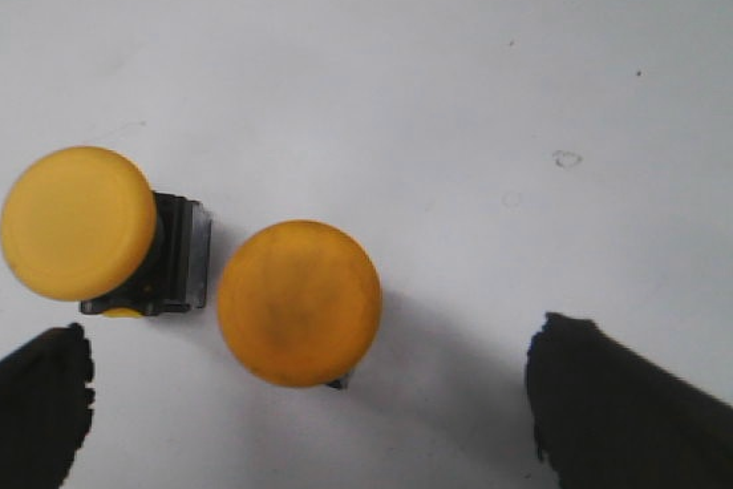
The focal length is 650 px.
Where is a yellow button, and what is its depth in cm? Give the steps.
Location: (300, 291)
Edge pixels: (299, 221), (299, 386)
Span in pixels = 386 - 221 = 165 px
True span: about 3.8 cm
Depth = focal length * true span / span in pixels = 650 * 3.8 / 165 = 15.0 cm
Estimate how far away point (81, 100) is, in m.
0.248
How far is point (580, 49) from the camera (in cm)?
23.4
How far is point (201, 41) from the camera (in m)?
0.249
